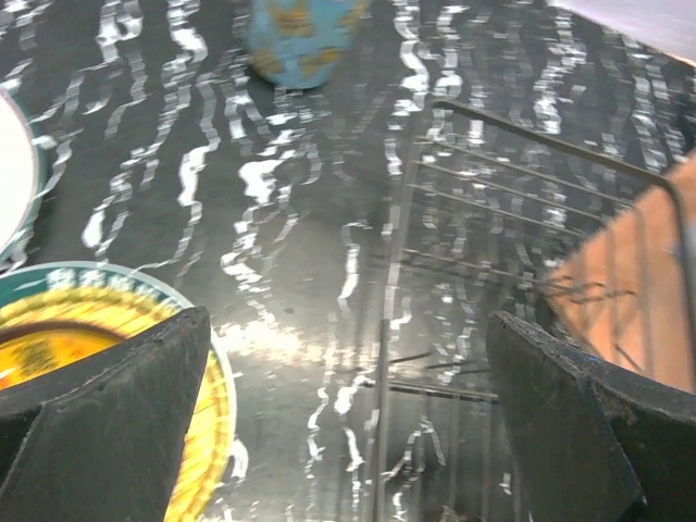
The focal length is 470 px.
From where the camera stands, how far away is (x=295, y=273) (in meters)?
0.383

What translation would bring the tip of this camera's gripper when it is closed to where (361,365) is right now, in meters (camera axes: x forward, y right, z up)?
(0.230, 0.012, -0.066)

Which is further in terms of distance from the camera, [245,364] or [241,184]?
[241,184]

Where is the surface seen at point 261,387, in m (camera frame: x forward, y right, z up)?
(0.350, -0.064, -0.094)

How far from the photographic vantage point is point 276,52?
1.264 ft

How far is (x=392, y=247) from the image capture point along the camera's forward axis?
0.419 metres

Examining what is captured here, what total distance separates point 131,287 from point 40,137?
140 millimetres

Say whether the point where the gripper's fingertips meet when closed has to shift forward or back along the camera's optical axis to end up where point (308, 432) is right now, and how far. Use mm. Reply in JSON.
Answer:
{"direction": "forward", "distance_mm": 202}

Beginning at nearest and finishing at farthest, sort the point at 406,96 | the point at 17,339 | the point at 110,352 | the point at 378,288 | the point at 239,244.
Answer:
1. the point at 110,352
2. the point at 17,339
3. the point at 239,244
4. the point at 378,288
5. the point at 406,96

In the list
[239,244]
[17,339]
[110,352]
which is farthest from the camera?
[239,244]

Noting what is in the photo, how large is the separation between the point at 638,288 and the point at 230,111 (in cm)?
44.5

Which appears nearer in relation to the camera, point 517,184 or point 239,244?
point 239,244

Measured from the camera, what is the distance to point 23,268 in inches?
12.61

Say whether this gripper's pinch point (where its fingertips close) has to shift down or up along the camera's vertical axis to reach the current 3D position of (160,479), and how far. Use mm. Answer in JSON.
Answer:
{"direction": "down", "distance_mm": 33}

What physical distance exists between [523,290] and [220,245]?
286 millimetres

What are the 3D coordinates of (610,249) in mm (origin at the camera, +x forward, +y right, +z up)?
(491, 278, 12)

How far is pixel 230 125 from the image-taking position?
0.400 metres

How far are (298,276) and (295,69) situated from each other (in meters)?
0.176

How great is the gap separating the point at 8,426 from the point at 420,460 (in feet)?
1.163

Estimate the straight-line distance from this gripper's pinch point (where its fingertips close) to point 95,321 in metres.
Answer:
0.224

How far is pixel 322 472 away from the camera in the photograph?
0.347 meters

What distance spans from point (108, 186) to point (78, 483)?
0.319 m

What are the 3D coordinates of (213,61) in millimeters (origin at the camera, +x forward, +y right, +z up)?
(413, -117, 175)

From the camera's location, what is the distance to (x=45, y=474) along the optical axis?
7.1cm

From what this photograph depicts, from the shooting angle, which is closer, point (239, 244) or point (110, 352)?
point (110, 352)

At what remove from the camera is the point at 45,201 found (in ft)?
1.105

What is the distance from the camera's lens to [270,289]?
1.221 feet
